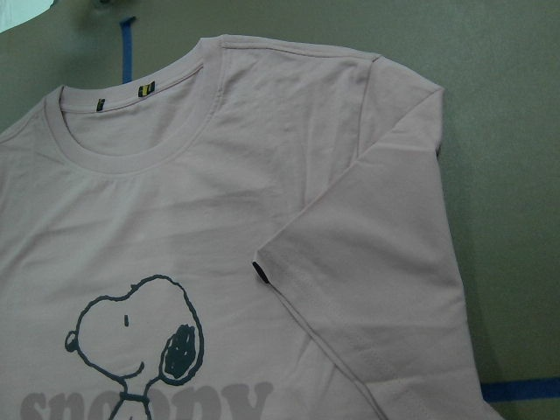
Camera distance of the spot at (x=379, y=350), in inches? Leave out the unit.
9.6
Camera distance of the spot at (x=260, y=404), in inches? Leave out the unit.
10.2
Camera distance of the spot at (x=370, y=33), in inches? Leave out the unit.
11.8
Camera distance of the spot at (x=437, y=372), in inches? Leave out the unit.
9.1
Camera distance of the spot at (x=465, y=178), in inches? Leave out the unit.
10.0
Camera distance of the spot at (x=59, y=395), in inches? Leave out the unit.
12.1
